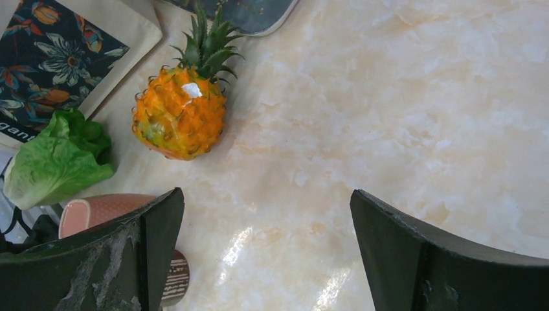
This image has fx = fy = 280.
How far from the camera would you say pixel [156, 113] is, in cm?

29.1 centimeters

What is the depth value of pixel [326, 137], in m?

0.309 meters

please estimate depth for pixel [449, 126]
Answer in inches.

10.3 inches

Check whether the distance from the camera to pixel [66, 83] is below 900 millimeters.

yes

